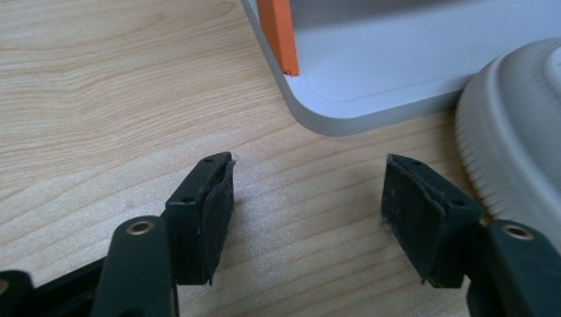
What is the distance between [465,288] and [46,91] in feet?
0.62

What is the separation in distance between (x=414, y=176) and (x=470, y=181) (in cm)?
5.9

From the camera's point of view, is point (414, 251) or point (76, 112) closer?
point (414, 251)

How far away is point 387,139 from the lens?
12.6 centimetres

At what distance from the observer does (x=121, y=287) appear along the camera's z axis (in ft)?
0.16

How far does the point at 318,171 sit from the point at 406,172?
0.04 metres

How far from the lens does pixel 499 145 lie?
0.309 ft

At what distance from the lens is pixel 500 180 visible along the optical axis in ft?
0.30

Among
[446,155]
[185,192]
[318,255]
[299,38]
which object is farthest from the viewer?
[299,38]

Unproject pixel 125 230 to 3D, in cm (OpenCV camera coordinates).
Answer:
(-3.4, 1.6, 6.3)

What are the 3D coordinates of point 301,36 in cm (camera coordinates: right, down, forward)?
(1.0, -6.3, 14.8)

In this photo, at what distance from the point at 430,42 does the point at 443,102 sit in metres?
0.04

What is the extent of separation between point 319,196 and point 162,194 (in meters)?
0.06

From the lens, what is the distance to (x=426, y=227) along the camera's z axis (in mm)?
72

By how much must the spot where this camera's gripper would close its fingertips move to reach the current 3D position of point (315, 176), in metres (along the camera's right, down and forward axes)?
(0.004, 0.000, 0.003)

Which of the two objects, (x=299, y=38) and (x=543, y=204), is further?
(x=299, y=38)

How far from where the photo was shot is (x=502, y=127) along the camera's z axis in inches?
3.75

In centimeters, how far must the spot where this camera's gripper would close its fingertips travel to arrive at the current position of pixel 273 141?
2.2

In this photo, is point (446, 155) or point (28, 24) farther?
point (28, 24)

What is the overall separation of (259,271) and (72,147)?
94mm

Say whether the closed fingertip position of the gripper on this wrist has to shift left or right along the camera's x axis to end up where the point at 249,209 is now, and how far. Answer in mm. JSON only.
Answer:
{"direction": "left", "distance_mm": 21}

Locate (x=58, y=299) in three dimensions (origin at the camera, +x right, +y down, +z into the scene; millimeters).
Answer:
(-46, 29, 59)

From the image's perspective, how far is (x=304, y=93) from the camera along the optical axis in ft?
0.41

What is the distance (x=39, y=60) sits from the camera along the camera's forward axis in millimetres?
146

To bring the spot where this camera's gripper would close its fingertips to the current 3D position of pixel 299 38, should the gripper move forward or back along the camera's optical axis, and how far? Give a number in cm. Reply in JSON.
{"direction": "forward", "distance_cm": 3.3}

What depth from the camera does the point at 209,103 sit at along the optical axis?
134 millimetres

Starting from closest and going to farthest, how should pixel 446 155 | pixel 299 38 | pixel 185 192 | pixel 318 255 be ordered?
pixel 185 192 → pixel 318 255 → pixel 446 155 → pixel 299 38
